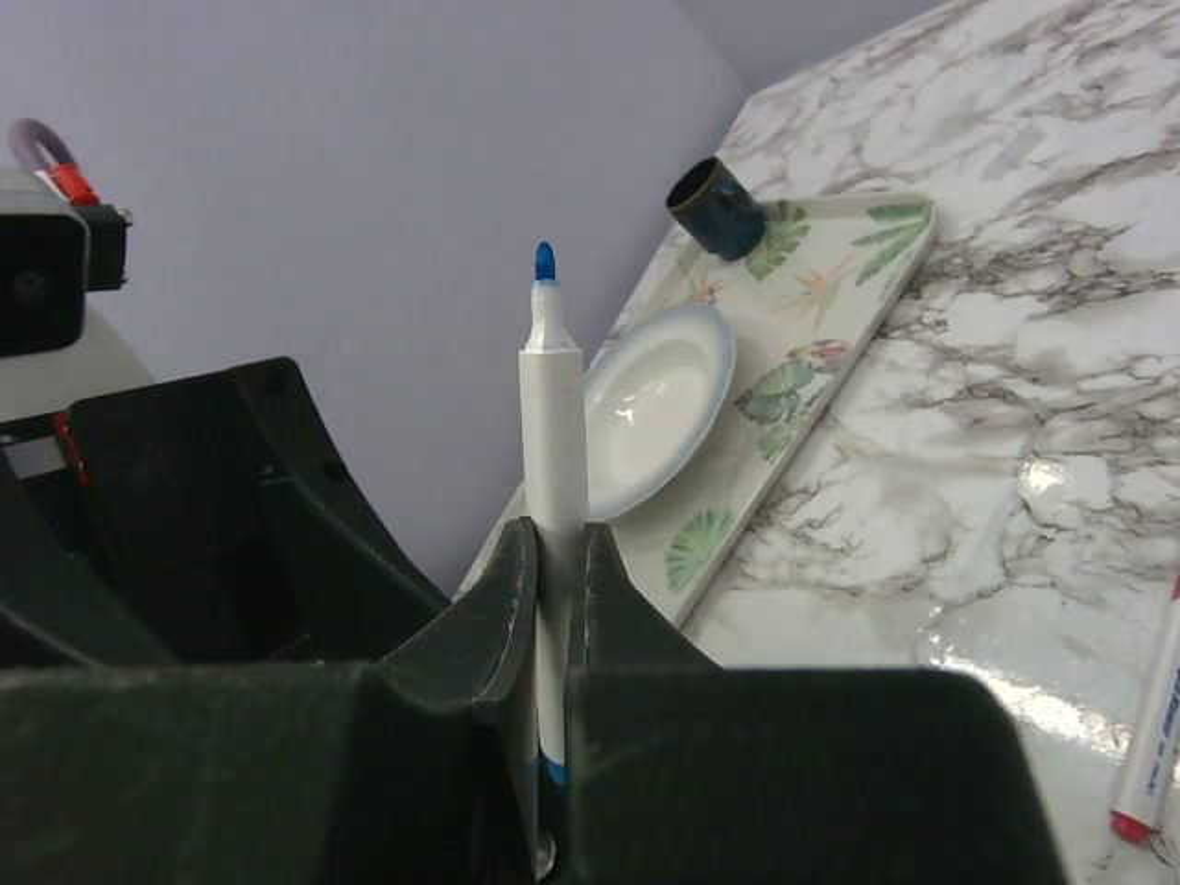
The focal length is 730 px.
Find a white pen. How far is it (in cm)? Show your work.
Pixel: (550, 358)
Opposite edges: (527, 514), (586, 512)
Apparent size = √((586 - 527)² + (514 - 512)²) = 59 px
True size ≈ 1.1 cm
Distance = focal length · true size / apparent size = 730 · 1.1 / 59 = 13.6 cm
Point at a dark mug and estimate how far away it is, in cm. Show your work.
Pixel: (710, 203)
Opposite edges: (683, 176), (753, 246)
Apparent size = √((753 - 683)² + (246 - 176)²) = 99 px
True size ≈ 9.5 cm
Distance = focal length · true size / apparent size = 730 · 9.5 / 99 = 70.1 cm
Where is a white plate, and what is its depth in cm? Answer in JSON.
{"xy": [657, 388], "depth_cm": 64.0}
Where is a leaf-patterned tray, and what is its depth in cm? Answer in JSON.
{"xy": [808, 295], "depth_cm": 57.4}
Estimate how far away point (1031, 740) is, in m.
0.30
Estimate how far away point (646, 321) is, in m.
0.66
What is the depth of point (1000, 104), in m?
0.53
